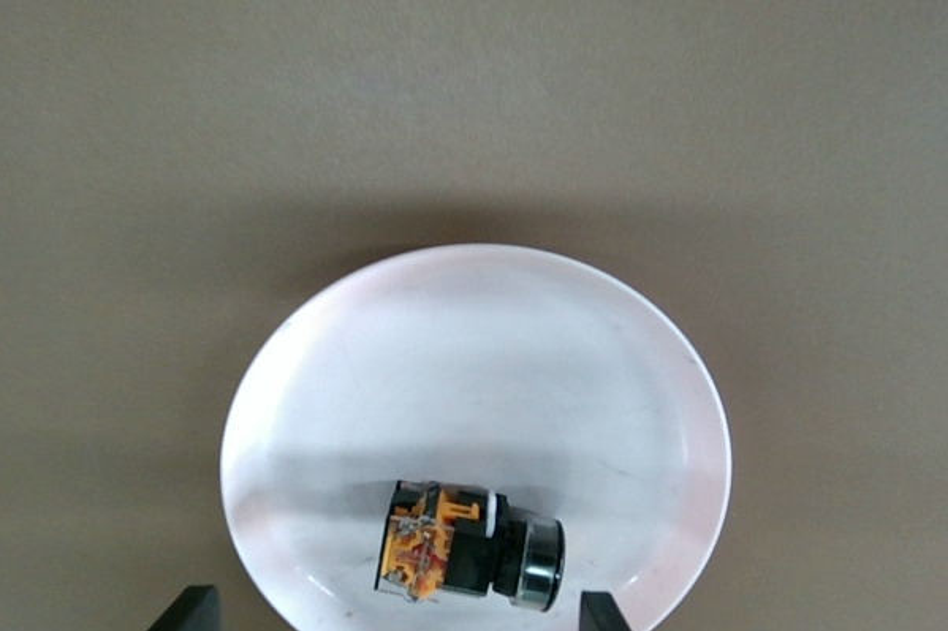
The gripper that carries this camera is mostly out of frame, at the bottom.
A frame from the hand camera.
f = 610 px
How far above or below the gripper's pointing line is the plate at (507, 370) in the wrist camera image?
up: 5.6cm
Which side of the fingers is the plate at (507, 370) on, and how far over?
right: 3.4cm
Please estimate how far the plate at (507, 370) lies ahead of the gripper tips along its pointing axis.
approximately 7.1cm
